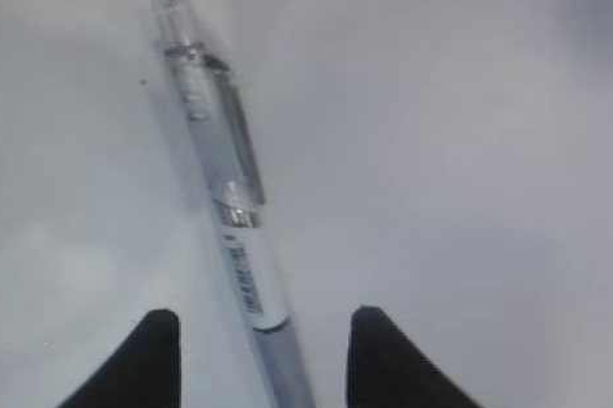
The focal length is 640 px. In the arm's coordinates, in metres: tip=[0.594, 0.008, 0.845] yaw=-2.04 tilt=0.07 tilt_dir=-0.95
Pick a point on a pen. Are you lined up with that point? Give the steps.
Pen: pixel (202, 76)
Spot straight below the gripper: (255, 234)
Error right in the picture ≈ -0.014 m
Error up in the picture ≈ 0.043 m
Picture right, in the arm's axes = (cos(yaw), sin(yaw)) = (cos(-2.04), sin(-2.04)) = (-0.452, -0.892)
Picture up, in the arm's axes = (-sin(yaw), cos(yaw)) = (0.892, -0.452)
Move = error right · picture right + error up · picture up = -0.014 · (-0.452, -0.892) + 0.043 · (0.892, -0.452) = (0.045, -0.007) m
Goal = tip + move = (0.594, 0.008) + (0.045, -0.007) = (0.639, 0.001) m
Distance to move = √(0.045² + (-0.007)²) = 0.046 m
Lined up (within 0.02 m)? 0.046 ≥ 0.02, so no
